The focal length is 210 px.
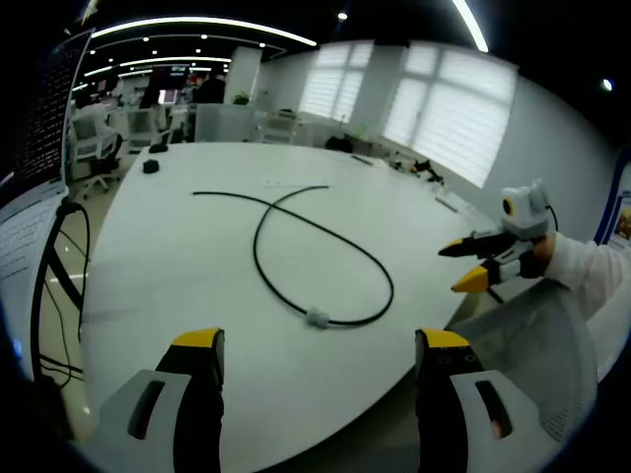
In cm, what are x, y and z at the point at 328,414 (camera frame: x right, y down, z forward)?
(1.2, 19.6, 17.1)

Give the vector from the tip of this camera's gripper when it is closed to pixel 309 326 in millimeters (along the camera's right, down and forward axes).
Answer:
(-16, 62, 153)

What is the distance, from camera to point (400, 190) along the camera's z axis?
3.375ft

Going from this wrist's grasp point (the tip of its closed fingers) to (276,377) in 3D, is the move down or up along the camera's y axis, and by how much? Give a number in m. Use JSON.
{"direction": "down", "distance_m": 0.100}

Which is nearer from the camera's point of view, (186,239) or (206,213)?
(186,239)

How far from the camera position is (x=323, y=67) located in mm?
3051

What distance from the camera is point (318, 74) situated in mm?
3200

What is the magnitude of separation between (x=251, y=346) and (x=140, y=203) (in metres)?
0.437

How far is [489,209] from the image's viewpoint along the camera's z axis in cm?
175.0

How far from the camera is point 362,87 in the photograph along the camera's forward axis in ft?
8.578

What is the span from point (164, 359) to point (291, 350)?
0.637 feet

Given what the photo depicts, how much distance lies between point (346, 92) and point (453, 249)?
3.614m

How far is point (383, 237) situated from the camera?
533 mm

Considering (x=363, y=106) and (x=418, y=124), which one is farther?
(x=363, y=106)

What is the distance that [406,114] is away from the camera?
2253 millimetres

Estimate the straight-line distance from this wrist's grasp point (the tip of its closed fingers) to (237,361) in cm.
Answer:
15.3

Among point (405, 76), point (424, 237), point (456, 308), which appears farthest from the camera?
point (405, 76)

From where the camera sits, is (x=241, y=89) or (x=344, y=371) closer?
(x=344, y=371)

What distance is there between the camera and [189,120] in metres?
2.159

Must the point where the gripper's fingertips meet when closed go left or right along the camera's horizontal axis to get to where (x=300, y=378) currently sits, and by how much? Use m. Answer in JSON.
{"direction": "left", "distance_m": 0.025}

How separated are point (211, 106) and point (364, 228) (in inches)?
48.62

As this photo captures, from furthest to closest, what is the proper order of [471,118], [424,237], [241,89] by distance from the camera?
1. [241,89]
2. [471,118]
3. [424,237]

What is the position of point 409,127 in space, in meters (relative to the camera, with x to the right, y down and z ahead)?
(1.202, -1.463, 2.283)

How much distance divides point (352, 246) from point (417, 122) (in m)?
2.584

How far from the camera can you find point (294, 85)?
12.427 ft

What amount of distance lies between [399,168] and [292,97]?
3.769 m

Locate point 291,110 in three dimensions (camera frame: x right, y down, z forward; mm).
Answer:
(-476, -2250, 3167)
